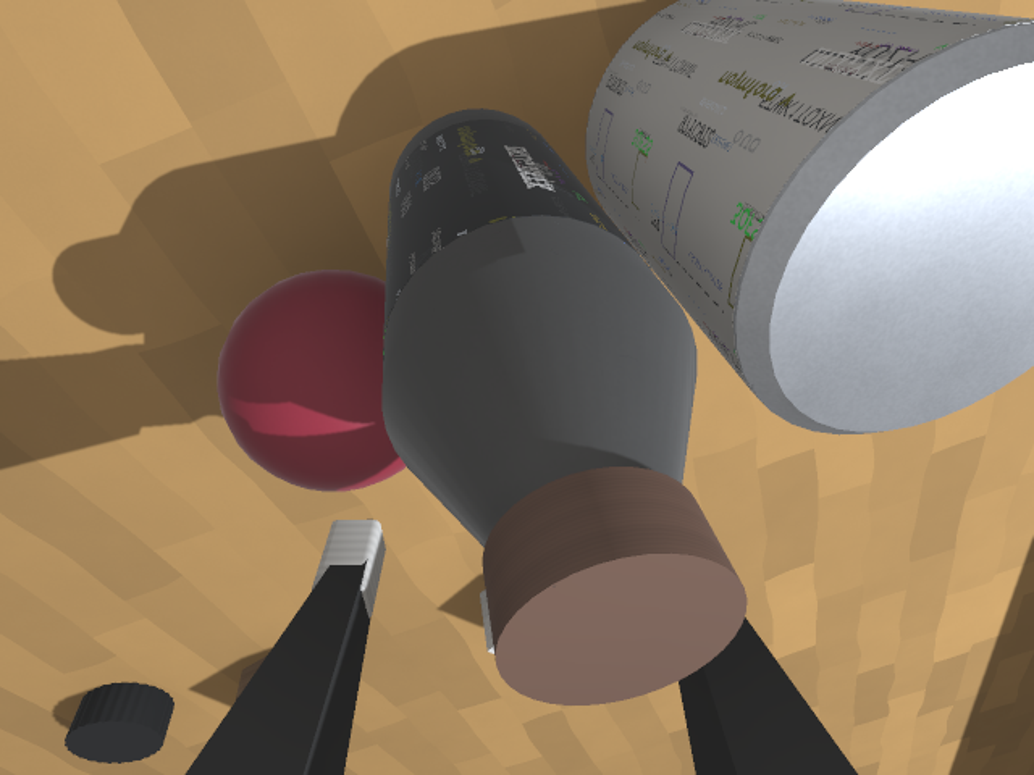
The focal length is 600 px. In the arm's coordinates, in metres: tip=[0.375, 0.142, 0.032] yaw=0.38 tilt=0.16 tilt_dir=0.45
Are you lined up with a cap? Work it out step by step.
Cap: at (120, 722)
Where the gripper would land: (467, 290)
Gap right in the picture ≈ -0.183 m
Gap up in the picture ≈ -0.208 m
Picture right, in the arm's axes = (cos(yaw), sin(yaw)) = (cos(0.38), sin(0.38)) = (0.929, 0.371)
Picture up, in the arm's axes = (-sin(yaw), cos(yaw)) = (-0.371, 0.929)
Move = gap right × picture right + gap up × picture up = -0.183 × (0.929, 0.371) + (-0.208) × (-0.371, 0.929) = (-0.093, -0.261) m
New position = tip + move = (0.375, 0.142) + (-0.093, -0.261) = (0.282, -0.119) m
Distance to move = √((-0.093)² + (-0.261)²) = 0.277 m
Lined up (within 0.02 m)? 0.277 ≥ 0.02, so no
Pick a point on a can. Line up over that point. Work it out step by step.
Can: at (832, 197)
Where the gripper would land: (467, 290)
Gap right in the picture ≈ 0.047 m
Gap up in the picture ≈ 0.065 m
Picture right, in the arm's axes = (cos(yaw), sin(yaw)) = (cos(0.38), sin(0.38)) = (0.929, 0.371)
Picture up, in the arm's axes = (-sin(yaw), cos(yaw)) = (-0.371, 0.929)
Move = gap right × picture right + gap up × picture up = 0.047 × (0.929, 0.371) + 0.065 × (-0.371, 0.929) = (0.020, 0.078) m
New position = tip + move = (0.375, 0.142) + (0.020, 0.078) = (0.395, 0.220) m
Distance to move = √(0.020² + 0.078²) = 0.081 m
Lined up already (within 0.02 m)? 0.081 ≥ 0.02, so no
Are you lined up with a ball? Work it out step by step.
Ball: at (311, 381)
Where the gripper would land: (467, 290)
Gap right in the picture ≈ -0.045 m
Gap up in the picture ≈ 0.009 m, ignoring height (the point only appears below the landing spot because of the viewpoint)
Picture right, in the arm's axes = (cos(yaw), sin(yaw)) = (cos(0.38), sin(0.38)) = (0.929, 0.371)
Picture up, in the arm's axes = (-sin(yaw), cos(yaw)) = (-0.371, 0.929)
Move = gap right × picture right + gap up × picture up = -0.045 × (0.929, 0.371) + 0.009 × (-0.371, 0.929) = (-0.045, -0.008) m
New position = tip + move = (0.375, 0.142) + (-0.045, -0.008) = (0.330, 0.134) m
Distance to move = √((-0.045)² + (-0.008)²) = 0.046 m
Lined up (within 0.02 m)? 0.046 ≥ 0.02, so no
